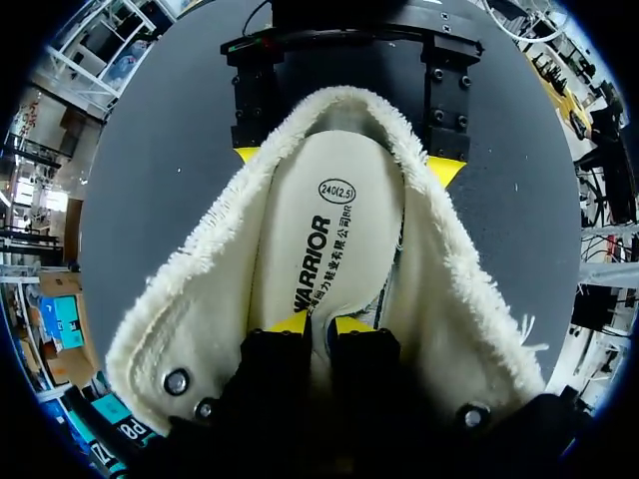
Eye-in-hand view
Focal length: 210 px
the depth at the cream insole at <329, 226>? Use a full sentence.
The distance between the camera and the cream insole at <329, 226> comes out to 9.8 cm.
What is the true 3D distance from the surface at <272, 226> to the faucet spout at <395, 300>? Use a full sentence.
No faucet spout in view, so I can't say.
